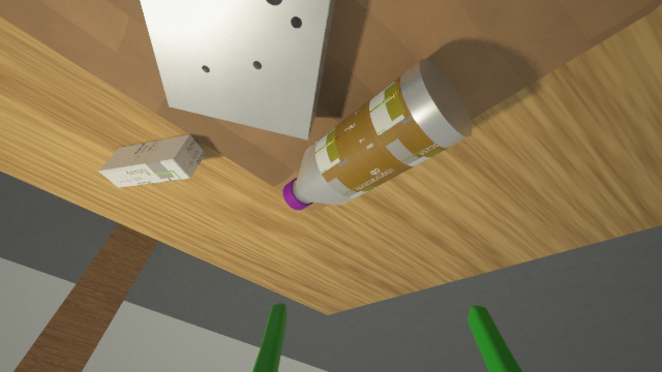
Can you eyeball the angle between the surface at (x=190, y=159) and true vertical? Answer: Roughly 0 degrees
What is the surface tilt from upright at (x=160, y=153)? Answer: Roughly 0 degrees
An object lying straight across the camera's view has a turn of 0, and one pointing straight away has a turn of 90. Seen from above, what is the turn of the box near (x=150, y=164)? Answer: Roughly 18 degrees
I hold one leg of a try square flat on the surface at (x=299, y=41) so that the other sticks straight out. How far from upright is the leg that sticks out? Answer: Roughly 0 degrees
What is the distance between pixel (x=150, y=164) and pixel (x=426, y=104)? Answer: Roughly 10 inches
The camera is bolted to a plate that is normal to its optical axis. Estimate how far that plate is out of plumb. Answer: Roughly 40 degrees
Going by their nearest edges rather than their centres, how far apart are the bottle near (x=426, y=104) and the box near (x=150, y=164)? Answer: Roughly 4 inches
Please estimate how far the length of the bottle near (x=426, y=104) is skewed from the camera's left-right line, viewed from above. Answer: Roughly 48 degrees
